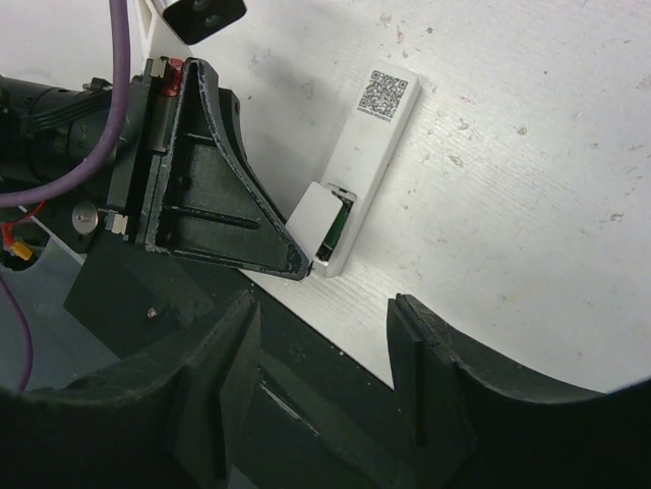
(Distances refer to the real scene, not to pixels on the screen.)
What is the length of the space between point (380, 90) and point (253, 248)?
13.9 centimetres

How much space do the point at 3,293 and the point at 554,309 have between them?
495 mm

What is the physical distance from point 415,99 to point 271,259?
151 mm

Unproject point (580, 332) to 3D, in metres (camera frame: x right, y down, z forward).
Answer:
(0.160, 0.055, 0.274)

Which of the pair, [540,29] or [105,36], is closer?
[540,29]

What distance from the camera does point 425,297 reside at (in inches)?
12.02

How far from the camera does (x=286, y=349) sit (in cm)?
34.1

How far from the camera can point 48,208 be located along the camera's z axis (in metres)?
0.409

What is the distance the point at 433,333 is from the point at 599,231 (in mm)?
222

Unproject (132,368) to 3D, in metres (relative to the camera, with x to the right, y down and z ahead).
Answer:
(-0.036, 0.023, 0.082)

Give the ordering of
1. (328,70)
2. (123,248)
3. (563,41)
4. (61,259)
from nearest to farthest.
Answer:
1. (563,41)
2. (328,70)
3. (123,248)
4. (61,259)

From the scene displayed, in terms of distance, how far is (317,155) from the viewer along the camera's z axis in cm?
33.0

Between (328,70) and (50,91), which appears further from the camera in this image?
(328,70)

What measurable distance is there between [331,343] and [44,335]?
29.0cm

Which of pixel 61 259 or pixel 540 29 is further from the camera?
pixel 61 259

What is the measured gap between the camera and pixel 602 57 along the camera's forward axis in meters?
0.267

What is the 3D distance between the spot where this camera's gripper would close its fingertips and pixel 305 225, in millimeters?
104

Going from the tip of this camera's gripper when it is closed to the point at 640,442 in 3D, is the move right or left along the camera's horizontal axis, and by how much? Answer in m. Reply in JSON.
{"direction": "right", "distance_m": 0.028}

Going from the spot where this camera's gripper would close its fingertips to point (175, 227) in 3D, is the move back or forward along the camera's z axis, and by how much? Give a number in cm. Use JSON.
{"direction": "forward", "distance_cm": 8.6}

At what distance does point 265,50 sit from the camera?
343mm

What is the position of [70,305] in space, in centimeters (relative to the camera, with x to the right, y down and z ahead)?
(-23.6, 5.6, 41.0)

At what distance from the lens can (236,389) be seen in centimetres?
12.0

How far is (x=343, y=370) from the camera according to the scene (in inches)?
12.83

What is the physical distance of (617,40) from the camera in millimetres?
264

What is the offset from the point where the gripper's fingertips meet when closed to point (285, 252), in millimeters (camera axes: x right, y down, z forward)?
(-20, -14, 88)

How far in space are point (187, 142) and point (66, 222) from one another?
241mm

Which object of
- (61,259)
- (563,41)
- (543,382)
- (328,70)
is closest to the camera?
(543,382)
